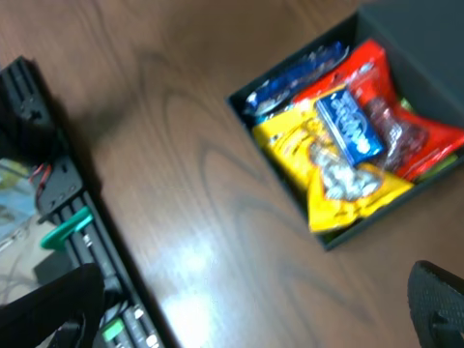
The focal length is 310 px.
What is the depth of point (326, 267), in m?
0.359
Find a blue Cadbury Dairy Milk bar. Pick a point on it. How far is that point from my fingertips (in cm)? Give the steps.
Where the fingertips would meet: pixel (250, 287), depth ≈ 9.5 cm
Blue Cadbury Dairy Milk bar: pixel (352, 130), depth ≈ 30.9 cm
Ahead = object depth − fingertip depth = 30.9 − 9.5 = 21.4 cm
Right of the fingertips ≈ 10.0 cm
Down from the fingertips ≈ -7.6 cm
Distance = √(ahead² + right² + down²) = √(21.4² + 10.0² + (-7.6)²) = 24.8 cm
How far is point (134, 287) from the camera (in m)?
0.386
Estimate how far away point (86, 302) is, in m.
0.088
